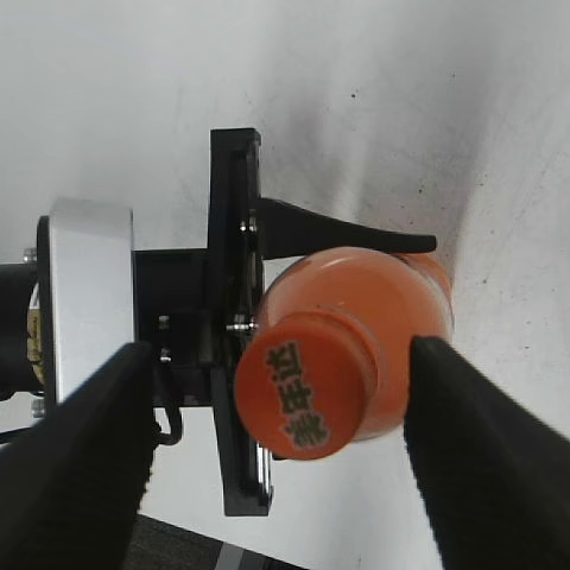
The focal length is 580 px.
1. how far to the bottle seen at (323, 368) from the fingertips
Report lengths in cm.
My estimate: 1.1 cm.
